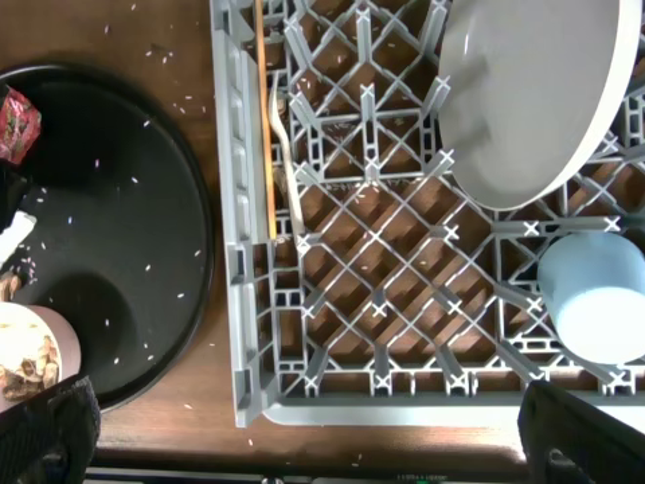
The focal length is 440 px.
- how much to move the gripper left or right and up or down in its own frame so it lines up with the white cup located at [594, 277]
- 19.6 cm to the right; 7.2 cm down
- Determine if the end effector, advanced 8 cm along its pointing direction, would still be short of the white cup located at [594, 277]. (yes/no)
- yes
